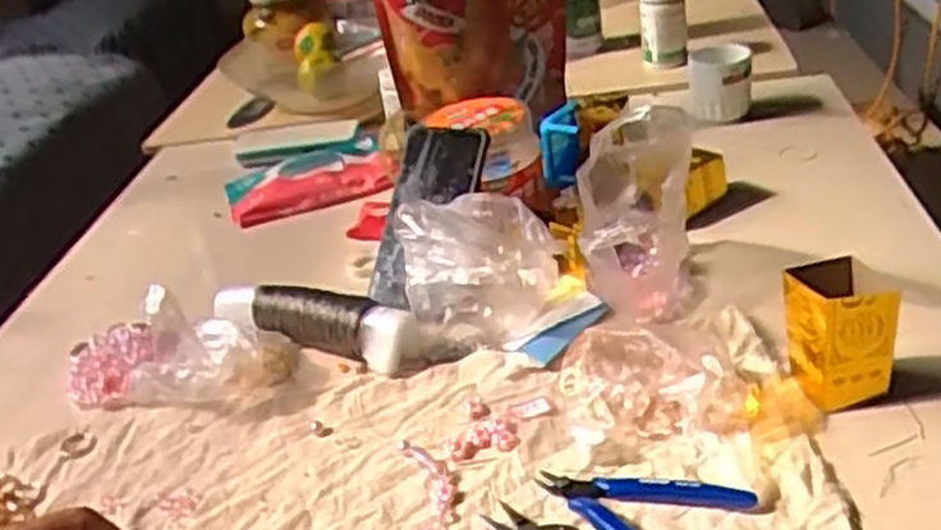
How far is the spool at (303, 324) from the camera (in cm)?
72.6
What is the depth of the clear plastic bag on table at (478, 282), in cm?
68.4
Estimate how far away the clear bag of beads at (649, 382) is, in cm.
60.6
